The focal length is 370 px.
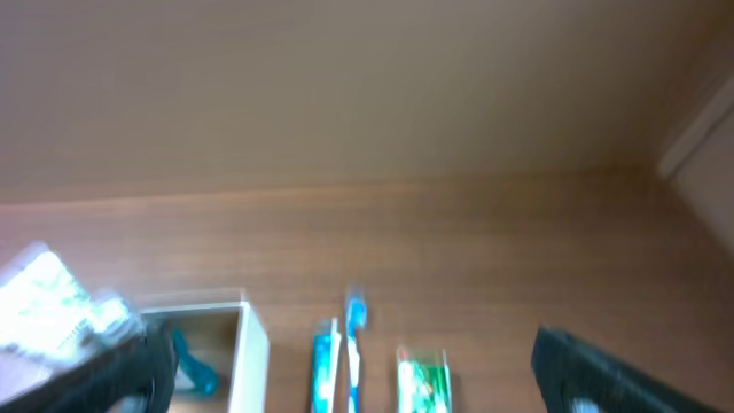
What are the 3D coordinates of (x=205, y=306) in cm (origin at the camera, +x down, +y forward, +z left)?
(10.8, 39.3, 16.7)

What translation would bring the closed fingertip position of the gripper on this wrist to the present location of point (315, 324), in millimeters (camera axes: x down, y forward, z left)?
(119, 387, 61)

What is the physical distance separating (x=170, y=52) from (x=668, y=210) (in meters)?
0.777

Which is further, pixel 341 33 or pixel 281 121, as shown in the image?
pixel 281 121

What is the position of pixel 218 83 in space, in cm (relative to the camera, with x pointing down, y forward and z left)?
(-16.8, 51.1, 20.0)

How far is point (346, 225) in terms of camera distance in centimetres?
59.5

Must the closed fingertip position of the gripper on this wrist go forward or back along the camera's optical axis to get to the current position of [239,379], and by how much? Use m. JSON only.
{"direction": "forward", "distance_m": 0.250}

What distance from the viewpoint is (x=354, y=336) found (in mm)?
468

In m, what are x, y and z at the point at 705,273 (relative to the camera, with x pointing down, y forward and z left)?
(0.095, 0.514, -0.477)

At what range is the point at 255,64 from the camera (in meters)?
0.494

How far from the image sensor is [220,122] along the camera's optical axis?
56.0 cm

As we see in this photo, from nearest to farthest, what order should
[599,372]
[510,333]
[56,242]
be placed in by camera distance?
[599,372] < [510,333] < [56,242]

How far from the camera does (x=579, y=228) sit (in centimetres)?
57.6

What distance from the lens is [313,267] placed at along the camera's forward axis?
21.31 inches

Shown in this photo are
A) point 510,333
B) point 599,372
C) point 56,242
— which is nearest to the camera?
point 599,372

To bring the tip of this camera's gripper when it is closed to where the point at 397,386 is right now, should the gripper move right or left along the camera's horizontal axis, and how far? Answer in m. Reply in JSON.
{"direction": "right", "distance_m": 0.039}

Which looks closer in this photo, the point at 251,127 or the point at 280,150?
the point at 251,127

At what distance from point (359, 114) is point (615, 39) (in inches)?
14.06

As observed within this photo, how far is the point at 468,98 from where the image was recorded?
0.548 meters

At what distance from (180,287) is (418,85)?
1.452 ft

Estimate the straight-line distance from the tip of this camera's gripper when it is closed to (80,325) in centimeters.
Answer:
35.5

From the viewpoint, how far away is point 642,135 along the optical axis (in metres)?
0.618

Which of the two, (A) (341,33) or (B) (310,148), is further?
(B) (310,148)

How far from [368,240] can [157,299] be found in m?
0.310

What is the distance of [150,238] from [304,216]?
0.247 metres

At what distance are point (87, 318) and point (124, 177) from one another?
0.369m

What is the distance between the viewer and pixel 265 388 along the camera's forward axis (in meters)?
0.429
